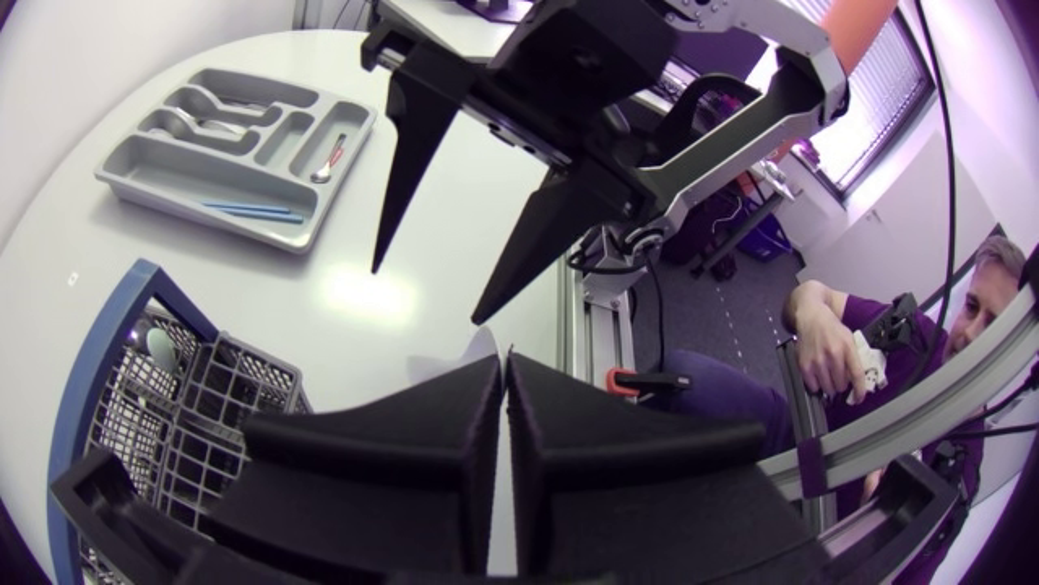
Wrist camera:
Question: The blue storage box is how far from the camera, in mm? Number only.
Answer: 2166

